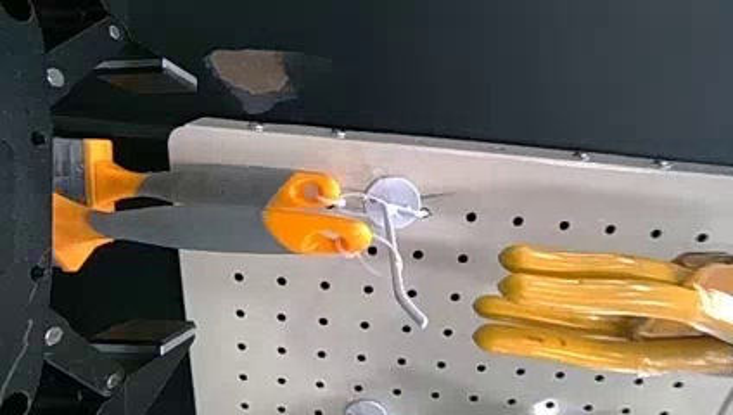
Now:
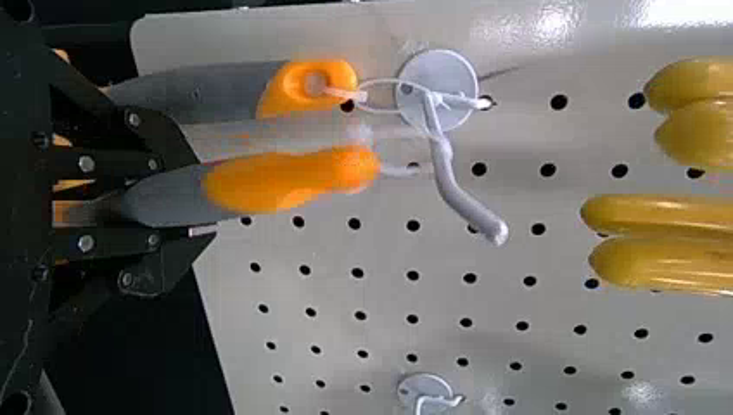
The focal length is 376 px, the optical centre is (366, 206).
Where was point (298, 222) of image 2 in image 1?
[281, 281]
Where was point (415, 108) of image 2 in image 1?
[377, 212]
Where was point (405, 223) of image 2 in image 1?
[362, 287]
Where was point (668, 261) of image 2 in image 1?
[508, 341]
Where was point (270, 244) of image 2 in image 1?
[255, 296]
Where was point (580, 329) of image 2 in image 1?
[481, 367]
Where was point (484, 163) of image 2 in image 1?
[422, 250]
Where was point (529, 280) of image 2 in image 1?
[448, 332]
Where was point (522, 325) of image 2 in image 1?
[441, 364]
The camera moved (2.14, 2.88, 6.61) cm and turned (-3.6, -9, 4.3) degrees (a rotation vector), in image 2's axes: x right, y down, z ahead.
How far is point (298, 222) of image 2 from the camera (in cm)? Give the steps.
Match in image 1: (281, 281)
Lens distortion: small
With the camera's turn undone = (281, 281) rotated by (3.6, 9, -4.3) degrees = (347, 259)
Disparity in x = 347 − 298 = 49 px
Pixels from centre = 347 − 366 = -19 px
Depth = (focal length × move right − pixels from centre × move ahead) / disparity = (376 × 2.14 − (-19) × 6.61) / 49 = (804.64 − (-125.59)) / 49 = 930.23 / 49 = 19.0 cm
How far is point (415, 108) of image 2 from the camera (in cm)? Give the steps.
Match in image 1: (377, 212)
Lens distortion: small
With the camera's turn undone = (377, 212) rotated by (3.6, 9, -4.3) degrees = (436, 185)
Disparity in y = 185 − 108 = 77 px
Pixels from centre = 185 − 206 = -21 px
Depth = (focal length × move down − pixels from centre × move ahead) / disparity = (376 × 2.88 − (-21) × 6.61) / 77 = (1082.88 − (-138.81)) / 77 = 1221.69 / 77 = 15.9 cm
